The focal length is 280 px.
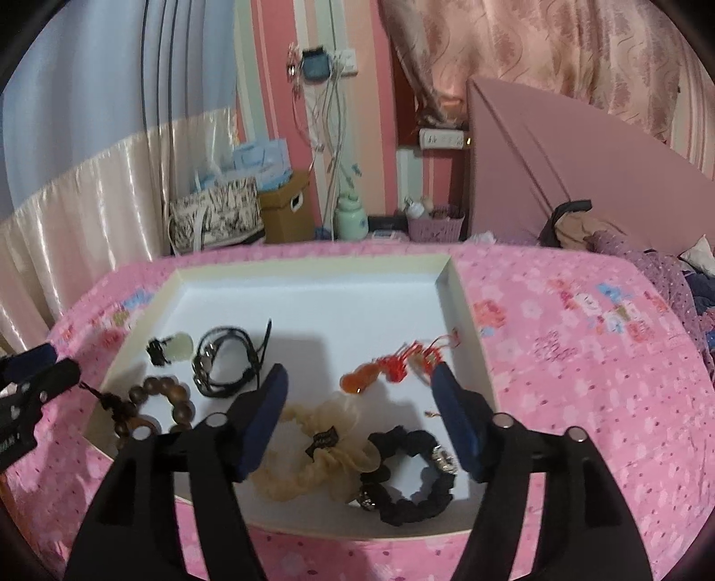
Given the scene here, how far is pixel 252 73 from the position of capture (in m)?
0.66

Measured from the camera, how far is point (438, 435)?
0.543 feet

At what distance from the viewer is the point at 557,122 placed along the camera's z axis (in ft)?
1.91

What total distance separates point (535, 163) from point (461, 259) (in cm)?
67.9

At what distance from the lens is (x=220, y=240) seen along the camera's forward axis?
59.6cm

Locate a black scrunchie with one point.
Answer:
(411, 478)

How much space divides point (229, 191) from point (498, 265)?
576mm

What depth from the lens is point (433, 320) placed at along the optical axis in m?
0.25

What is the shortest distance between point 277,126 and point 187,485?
3.251 feet

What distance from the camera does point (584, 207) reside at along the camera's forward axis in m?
0.67

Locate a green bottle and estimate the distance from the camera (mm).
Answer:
[351, 219], 913 mm

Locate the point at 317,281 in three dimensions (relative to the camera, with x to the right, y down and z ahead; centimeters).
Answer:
(-4.3, -1.3, 29.2)

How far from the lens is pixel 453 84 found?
676 millimetres

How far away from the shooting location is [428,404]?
18.5cm

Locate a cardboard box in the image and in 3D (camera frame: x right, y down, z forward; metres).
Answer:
[286,210], at (-0.209, -0.244, 0.766)

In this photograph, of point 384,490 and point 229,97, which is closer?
point 384,490

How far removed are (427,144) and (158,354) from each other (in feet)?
2.86

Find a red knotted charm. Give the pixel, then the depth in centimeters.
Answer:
(393, 369), 20.1 centimeters

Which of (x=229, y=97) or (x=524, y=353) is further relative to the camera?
(x=229, y=97)

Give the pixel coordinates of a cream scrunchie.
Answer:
(317,447)

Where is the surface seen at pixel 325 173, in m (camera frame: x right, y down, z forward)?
(-0.114, -0.423, 0.902)

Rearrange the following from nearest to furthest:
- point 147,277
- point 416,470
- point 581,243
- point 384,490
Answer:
point 384,490 < point 416,470 < point 147,277 < point 581,243
